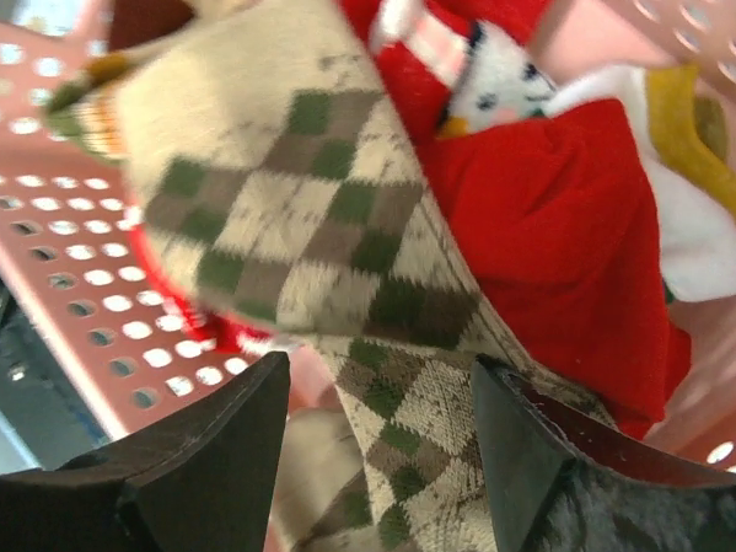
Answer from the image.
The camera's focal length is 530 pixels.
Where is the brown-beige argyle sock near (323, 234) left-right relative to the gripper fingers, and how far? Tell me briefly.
About 1.4 centimeters left.
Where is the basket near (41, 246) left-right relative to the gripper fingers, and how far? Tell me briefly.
About 13.7 centimeters left.
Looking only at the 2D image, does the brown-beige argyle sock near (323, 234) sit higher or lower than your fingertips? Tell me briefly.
In the 2D image, the brown-beige argyle sock near (323, 234) appears higher than the fingertips.
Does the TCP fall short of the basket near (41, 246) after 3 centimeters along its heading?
Yes.
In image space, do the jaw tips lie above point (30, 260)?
No.
